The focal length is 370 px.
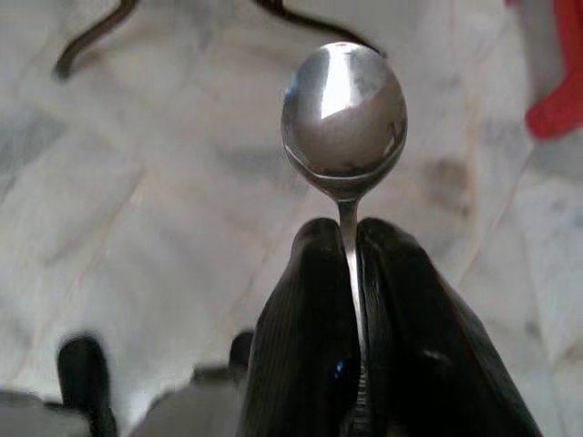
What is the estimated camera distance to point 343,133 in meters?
0.104

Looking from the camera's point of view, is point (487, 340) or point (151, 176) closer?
point (487, 340)

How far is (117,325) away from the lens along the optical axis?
63.6 centimetres

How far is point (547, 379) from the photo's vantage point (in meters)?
0.639

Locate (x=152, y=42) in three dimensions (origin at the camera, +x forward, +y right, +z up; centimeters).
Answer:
(78.3, -29.9, 37.4)

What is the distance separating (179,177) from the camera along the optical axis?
0.688m

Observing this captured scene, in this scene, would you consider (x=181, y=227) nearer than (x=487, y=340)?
No

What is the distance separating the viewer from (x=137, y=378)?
620 mm

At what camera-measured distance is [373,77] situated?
10.3 centimetres

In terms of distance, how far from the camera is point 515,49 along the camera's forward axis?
0.812 meters

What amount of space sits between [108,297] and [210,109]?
1.313ft

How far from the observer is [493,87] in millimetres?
773

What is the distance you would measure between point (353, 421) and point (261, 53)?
2.656 feet

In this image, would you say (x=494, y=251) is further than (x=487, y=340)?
Yes

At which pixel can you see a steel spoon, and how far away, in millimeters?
(343,110), 103 millimeters

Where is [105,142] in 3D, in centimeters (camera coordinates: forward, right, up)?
(70.6, -36.1, 14.1)

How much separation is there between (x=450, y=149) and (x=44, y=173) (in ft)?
2.571

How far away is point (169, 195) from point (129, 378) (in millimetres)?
325
